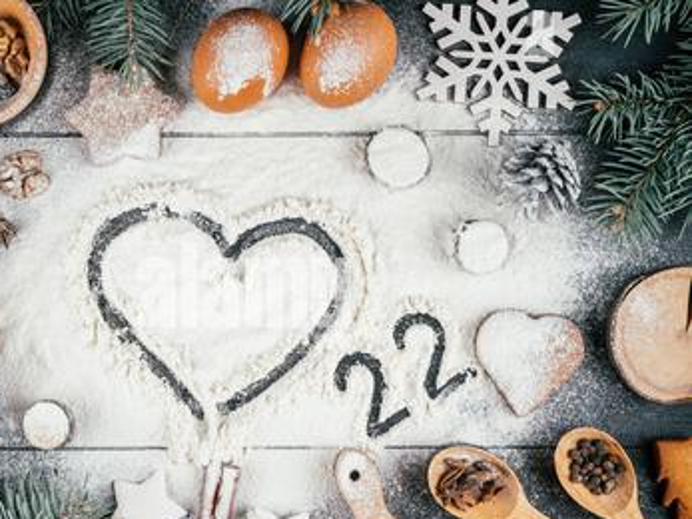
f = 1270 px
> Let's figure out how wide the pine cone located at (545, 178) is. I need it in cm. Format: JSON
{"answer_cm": 4.6}
